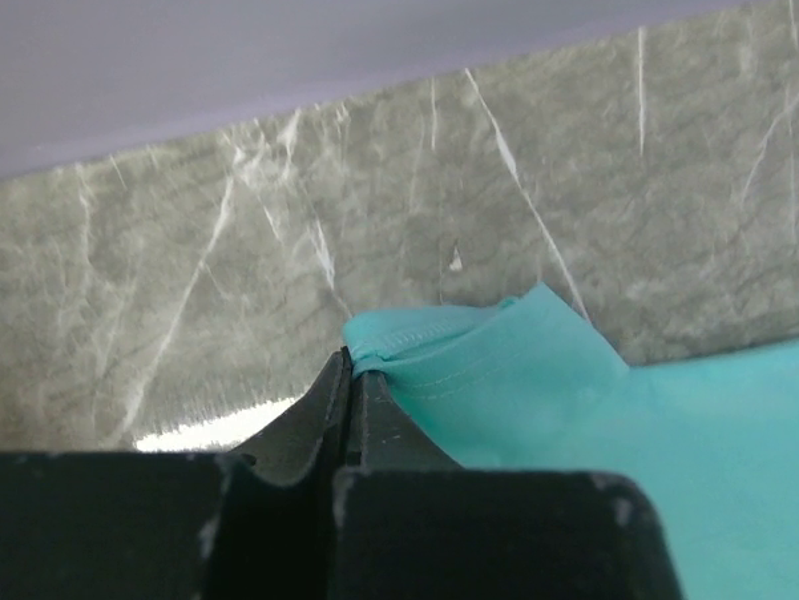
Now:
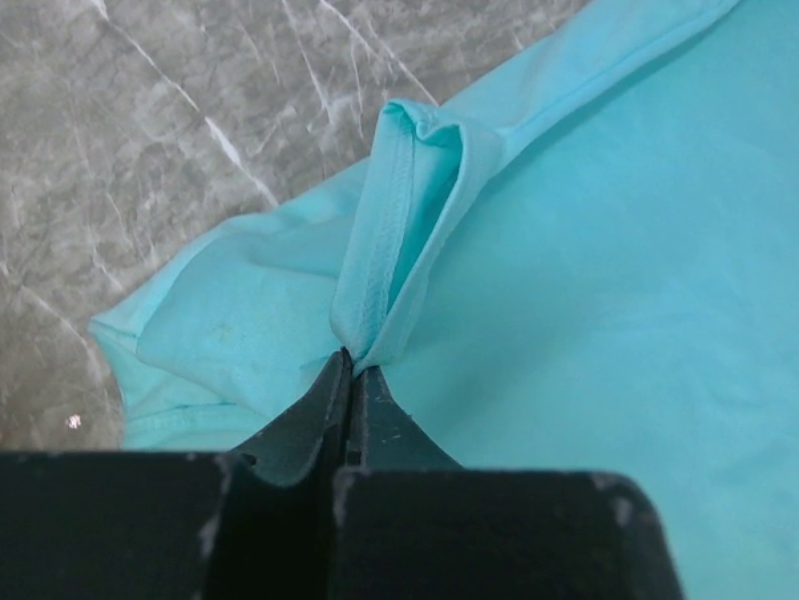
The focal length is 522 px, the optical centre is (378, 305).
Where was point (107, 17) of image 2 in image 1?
[332, 285]
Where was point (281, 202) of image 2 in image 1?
hidden
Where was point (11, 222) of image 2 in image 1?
hidden
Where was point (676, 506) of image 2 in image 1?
out of view
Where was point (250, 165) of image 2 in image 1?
hidden
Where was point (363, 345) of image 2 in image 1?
moved
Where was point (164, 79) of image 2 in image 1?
hidden
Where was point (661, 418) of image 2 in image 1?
out of view
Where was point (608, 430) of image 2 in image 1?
out of view
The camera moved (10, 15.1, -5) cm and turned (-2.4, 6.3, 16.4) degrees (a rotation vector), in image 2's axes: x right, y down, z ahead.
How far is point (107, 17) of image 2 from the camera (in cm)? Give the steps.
Match in image 1: (332, 285)
Lens distortion: small
Corrected for the turn = (332, 285) rotated by (2.4, -6.3, -16.4) degrees = (267, 285)
Disparity in y = 285 − 17 = 268 px
Pixels from centre = 285 − 305 = -20 px
Depth = (focal length × move down − pixels from centre × move ahead) ÷ disparity = (522 × 15.1 − (-20) × (-5)) ÷ 268 = (7882.2 − 100) ÷ 268 = 7782.2 ÷ 268 = 29.0 cm
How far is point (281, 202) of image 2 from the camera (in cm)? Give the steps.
Match in image 1: hidden, so can't triangulate
Depth by eye ≈ 28.2 cm
